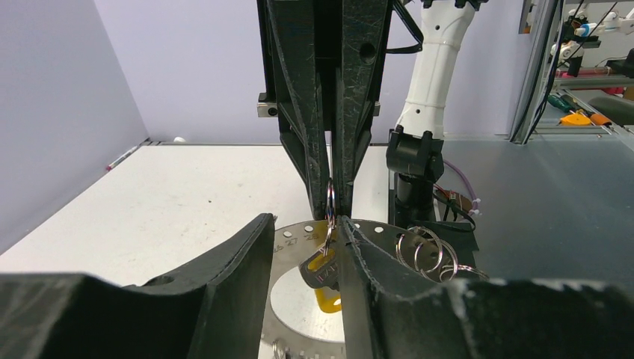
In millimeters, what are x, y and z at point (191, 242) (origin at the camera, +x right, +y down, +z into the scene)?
(-220, 106, 576)

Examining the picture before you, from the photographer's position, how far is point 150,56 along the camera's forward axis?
2.831 feet

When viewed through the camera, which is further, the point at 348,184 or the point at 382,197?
the point at 382,197

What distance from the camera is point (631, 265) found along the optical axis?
451 mm

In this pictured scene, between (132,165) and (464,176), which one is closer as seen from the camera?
(464,176)

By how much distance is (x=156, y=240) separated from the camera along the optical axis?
1.937ft

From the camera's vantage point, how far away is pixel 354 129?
0.508 feet

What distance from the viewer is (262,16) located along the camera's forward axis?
0.569 ft

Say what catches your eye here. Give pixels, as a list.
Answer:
- small split ring (330, 198)
- keyring (291, 239)
- yellow-headed key (323, 280)

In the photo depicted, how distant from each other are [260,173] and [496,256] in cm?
49.8

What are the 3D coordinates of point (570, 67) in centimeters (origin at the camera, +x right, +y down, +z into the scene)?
(89.3, -40.6, 111.9)

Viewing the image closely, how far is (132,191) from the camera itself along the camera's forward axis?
2.414 ft

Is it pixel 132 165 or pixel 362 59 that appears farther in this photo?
pixel 132 165

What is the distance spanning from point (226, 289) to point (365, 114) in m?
0.119

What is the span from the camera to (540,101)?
699 mm

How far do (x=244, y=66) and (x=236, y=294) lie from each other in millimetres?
829

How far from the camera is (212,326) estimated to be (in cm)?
6.5

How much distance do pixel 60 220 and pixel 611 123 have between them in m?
1.297
